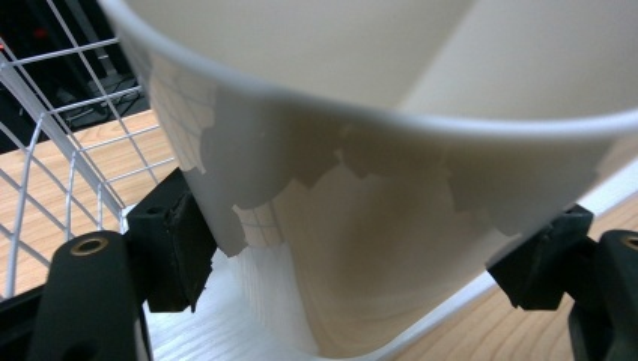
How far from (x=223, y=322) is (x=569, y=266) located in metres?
0.138

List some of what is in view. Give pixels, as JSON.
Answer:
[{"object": "open white paper cup", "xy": [361, 136]}]

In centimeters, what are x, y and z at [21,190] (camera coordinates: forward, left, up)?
(12.1, 11.1, -0.3)

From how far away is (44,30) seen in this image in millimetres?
1281

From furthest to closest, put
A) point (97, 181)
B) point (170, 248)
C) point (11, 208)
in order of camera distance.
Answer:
point (11, 208)
point (97, 181)
point (170, 248)

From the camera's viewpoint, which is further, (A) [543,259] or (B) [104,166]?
(B) [104,166]

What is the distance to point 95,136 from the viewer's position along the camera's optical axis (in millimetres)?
292

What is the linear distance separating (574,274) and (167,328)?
159mm

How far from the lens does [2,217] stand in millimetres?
229

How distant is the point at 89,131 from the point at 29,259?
137 mm

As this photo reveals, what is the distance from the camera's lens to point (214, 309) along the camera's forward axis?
158 millimetres

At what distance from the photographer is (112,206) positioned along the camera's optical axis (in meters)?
0.210

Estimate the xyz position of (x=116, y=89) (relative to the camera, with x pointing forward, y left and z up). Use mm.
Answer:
(1701, 1063, 480)

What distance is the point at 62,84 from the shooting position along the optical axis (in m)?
1.455

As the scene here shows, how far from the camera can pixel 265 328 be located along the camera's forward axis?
0.150m

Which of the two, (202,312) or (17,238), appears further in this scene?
(202,312)

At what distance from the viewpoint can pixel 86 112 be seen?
5.113ft

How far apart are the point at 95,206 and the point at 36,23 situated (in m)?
1.531
